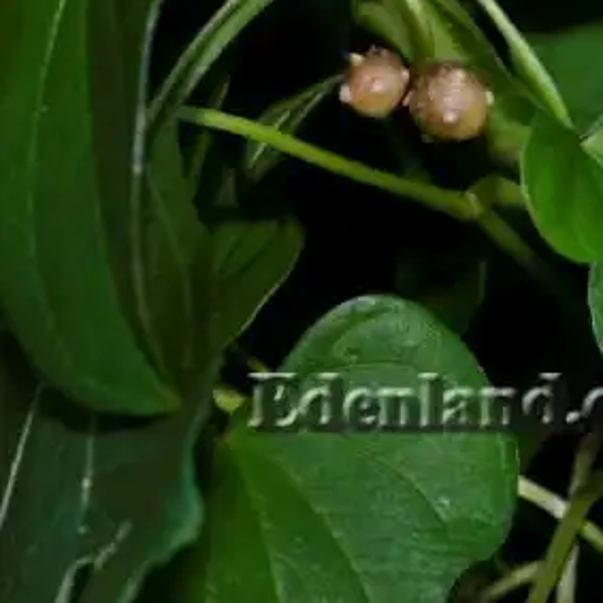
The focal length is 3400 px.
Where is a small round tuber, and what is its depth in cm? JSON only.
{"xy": [448, 103], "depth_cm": 30.9}
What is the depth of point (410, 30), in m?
0.317
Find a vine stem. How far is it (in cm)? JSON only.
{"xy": [397, 188], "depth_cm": 31.3}
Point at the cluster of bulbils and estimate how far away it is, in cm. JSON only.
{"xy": [418, 94], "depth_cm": 31.1}
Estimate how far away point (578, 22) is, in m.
0.346
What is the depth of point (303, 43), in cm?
35.8
